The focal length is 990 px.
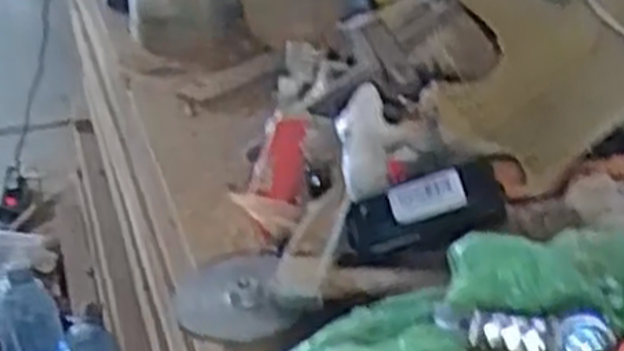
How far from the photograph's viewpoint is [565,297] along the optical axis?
572 mm

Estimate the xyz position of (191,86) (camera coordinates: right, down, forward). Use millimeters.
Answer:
(-125, -92, 1075)

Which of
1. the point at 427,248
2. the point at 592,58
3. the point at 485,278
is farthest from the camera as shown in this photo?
the point at 592,58

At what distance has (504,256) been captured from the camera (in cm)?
57.9

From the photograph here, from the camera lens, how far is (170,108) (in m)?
1.054

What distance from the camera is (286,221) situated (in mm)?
730

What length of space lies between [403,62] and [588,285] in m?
0.378

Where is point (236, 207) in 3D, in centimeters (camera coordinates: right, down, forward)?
(-5.6, 2.5, 75.5)

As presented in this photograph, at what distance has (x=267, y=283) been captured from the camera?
667 millimetres

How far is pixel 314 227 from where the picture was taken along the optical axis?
0.691 metres

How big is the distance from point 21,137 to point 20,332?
1.242 meters

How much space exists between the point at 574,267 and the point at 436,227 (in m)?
0.119

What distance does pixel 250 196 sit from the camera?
2.500 feet

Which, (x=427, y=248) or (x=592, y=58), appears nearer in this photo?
(x=427, y=248)

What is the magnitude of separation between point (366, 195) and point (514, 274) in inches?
7.06

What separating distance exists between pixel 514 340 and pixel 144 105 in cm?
60.8

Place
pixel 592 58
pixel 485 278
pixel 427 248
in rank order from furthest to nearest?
pixel 592 58, pixel 427 248, pixel 485 278

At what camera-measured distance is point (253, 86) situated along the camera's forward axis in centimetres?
102.9

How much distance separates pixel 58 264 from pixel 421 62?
4.306 feet

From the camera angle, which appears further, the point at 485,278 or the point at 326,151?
the point at 326,151

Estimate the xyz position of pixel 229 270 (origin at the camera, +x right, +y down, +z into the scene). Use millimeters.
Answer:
(-57, 67, 701)

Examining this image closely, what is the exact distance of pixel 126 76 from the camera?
1.134m

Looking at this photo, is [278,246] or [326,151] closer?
[278,246]
